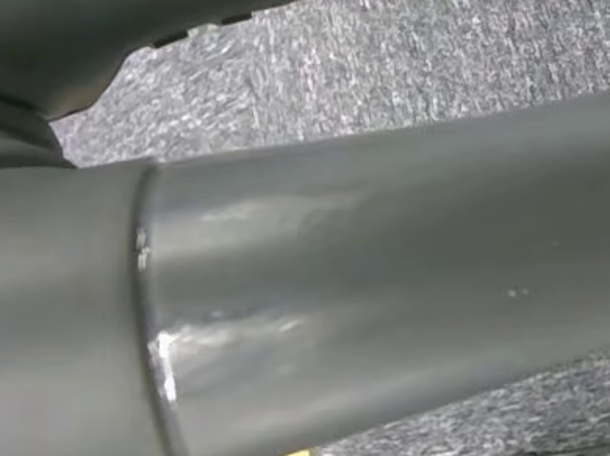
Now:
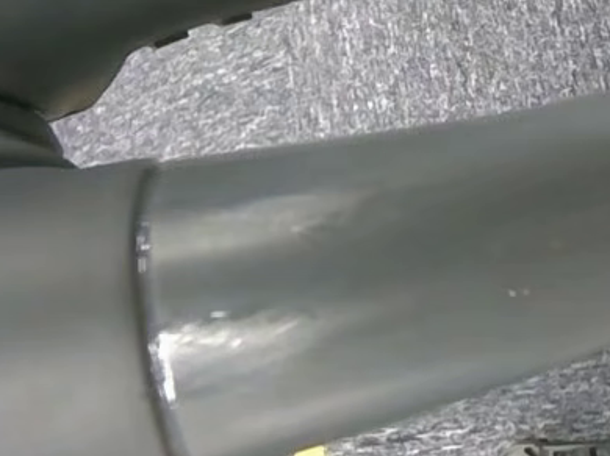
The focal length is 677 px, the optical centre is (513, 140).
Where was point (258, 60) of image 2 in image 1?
[222, 103]
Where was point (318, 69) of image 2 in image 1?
[280, 106]
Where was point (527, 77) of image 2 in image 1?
[487, 97]
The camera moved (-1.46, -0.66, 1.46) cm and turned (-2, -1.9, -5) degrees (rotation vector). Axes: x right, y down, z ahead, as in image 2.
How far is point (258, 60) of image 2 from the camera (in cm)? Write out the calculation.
Same point in image 1: (222, 103)
Lens distortion: small
With the camera's turn undone = (222, 103) rotated by (2, 1.9, 5) degrees = (253, 56)
Disparity in x = 253 - 258 = -5 px, too small to triangulate
Estimated depth ≈ 88.9 cm
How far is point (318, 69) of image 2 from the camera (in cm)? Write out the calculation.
Same point in image 1: (280, 106)
Lens distortion: small
With the camera's turn undone = (280, 106) rotated by (2, 1.9, 5) degrees = (309, 64)
Disparity in x = 309 - 318 = -9 px, too small to triangulate
Estimated depth ≈ 84.3 cm
